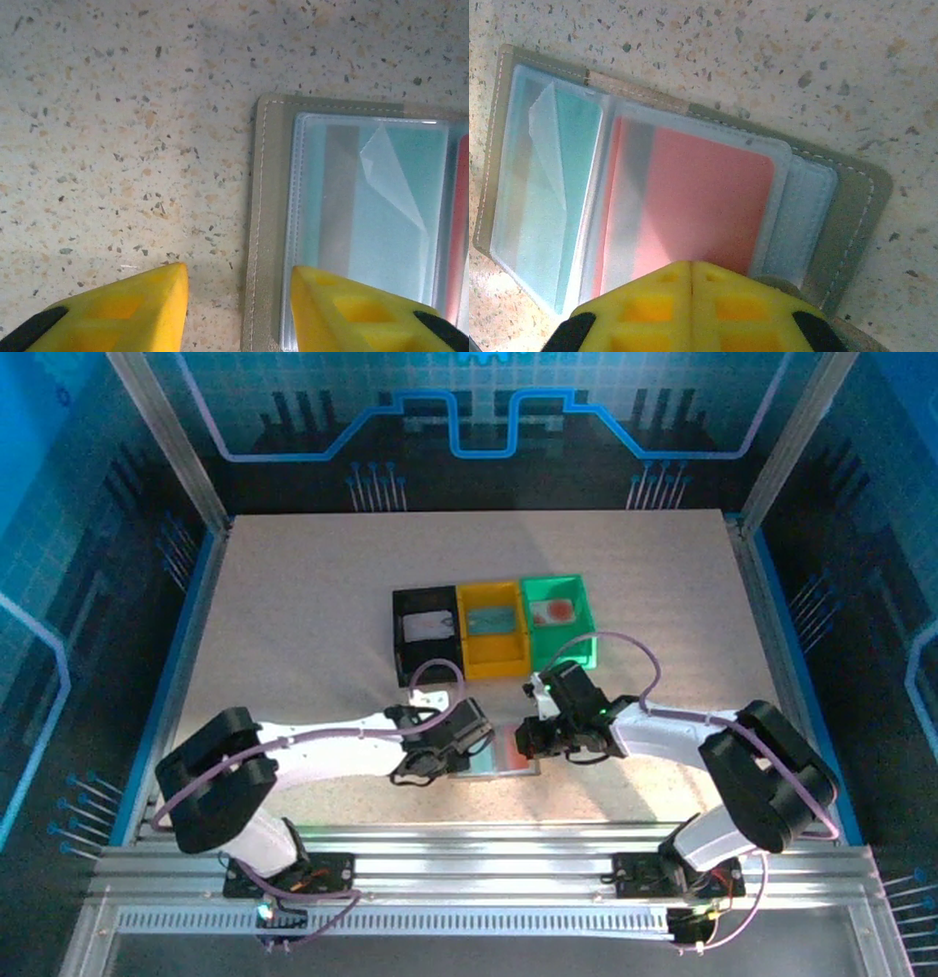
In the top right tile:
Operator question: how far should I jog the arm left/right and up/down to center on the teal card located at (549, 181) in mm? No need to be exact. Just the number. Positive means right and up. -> (-58, +8)
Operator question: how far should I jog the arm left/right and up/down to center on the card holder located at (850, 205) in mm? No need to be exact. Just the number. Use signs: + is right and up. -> (+39, +27)
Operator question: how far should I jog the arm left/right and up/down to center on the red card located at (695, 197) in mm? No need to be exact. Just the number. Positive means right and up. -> (+1, +19)
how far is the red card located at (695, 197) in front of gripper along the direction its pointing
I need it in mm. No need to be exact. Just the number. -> 13
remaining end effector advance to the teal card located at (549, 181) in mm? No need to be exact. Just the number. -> 43
